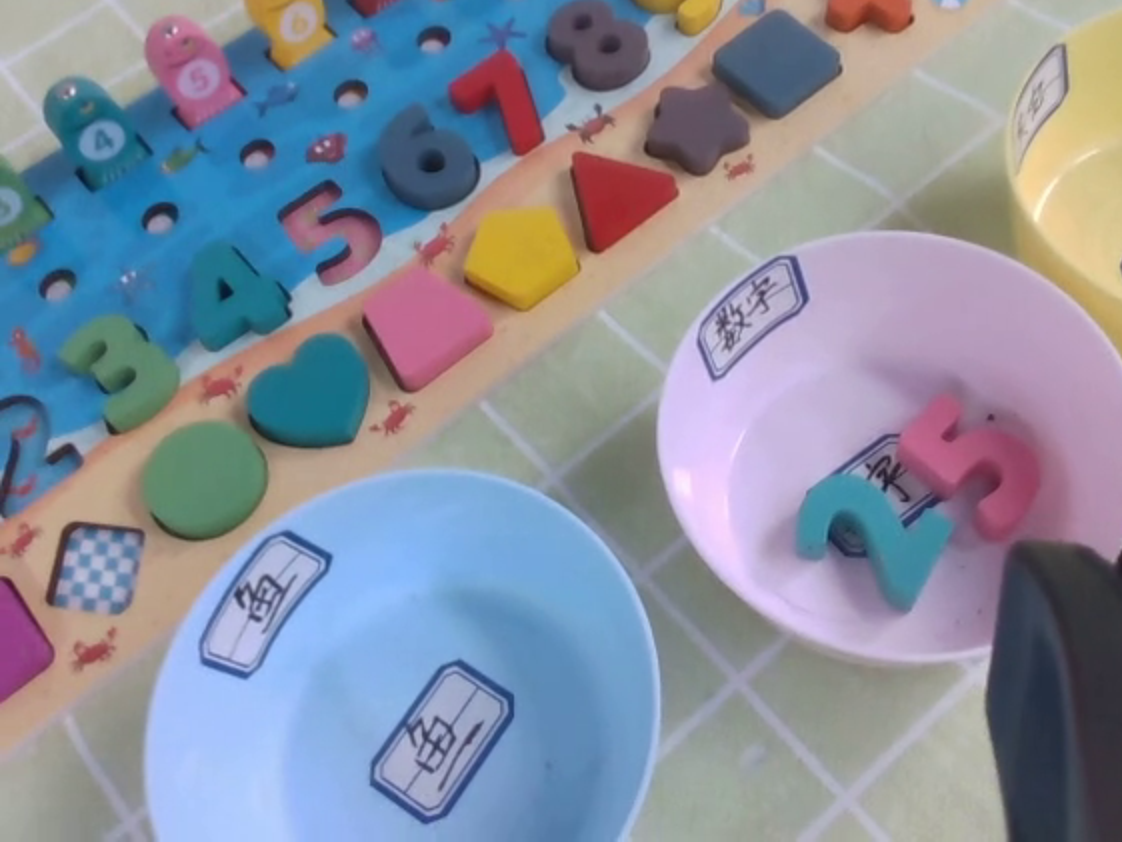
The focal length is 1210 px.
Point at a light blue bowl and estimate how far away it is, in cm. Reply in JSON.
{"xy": [581, 585], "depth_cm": 31.0}
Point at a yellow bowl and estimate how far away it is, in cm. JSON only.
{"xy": [1061, 203], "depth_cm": 39.0}
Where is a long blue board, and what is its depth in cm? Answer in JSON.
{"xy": [211, 185], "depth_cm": 41.9}
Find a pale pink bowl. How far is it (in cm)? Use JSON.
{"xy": [761, 481], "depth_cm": 34.9}
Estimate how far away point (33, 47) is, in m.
0.471
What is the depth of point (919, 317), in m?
0.350
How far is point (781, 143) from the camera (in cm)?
41.1
